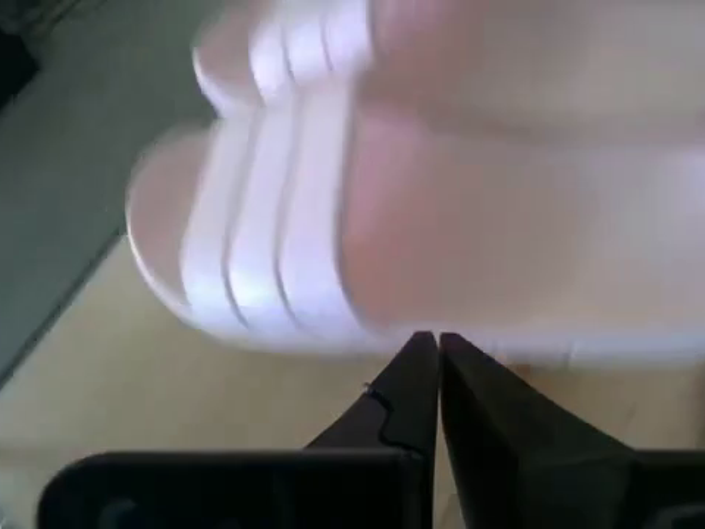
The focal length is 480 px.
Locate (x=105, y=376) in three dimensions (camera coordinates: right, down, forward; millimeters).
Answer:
(-182, 83, 365)

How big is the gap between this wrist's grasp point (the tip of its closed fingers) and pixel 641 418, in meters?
0.216

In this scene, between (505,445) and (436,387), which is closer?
(505,445)

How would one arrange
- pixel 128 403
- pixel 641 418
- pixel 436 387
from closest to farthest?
pixel 436 387, pixel 641 418, pixel 128 403

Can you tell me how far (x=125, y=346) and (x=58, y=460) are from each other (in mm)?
86

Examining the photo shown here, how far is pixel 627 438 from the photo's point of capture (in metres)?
0.252

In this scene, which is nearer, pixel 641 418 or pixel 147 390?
pixel 641 418

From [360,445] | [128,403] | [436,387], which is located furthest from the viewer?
[128,403]

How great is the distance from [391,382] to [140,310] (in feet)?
1.153

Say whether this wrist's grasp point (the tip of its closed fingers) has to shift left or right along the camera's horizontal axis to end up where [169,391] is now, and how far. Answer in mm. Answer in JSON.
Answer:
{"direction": "left", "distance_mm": 148}

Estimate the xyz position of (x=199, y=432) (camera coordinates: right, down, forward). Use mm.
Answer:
(-103, 113, 328)

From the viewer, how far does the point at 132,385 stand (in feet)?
1.166

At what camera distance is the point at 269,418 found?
31.7 centimetres

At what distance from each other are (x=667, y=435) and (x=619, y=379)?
0.038m

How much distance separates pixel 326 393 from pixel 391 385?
24.6 centimetres

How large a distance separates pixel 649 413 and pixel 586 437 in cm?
24.8

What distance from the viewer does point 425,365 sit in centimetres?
8.5

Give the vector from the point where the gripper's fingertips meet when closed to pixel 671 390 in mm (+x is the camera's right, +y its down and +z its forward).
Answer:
(163, 51, 147)

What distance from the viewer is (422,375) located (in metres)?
0.080

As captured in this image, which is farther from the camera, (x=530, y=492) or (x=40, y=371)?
(x=40, y=371)

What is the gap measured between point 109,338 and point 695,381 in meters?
0.402

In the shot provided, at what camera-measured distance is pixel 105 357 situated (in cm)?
37.2

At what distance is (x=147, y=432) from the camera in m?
0.337

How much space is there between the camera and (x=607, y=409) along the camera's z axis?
0.261m

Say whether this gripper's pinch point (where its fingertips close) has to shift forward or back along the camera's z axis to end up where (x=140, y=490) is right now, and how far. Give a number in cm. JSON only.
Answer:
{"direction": "back", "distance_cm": 7.2}

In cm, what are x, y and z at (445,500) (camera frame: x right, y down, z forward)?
(5.3, 13.5, 26.5)

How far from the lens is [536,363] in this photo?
28.3cm
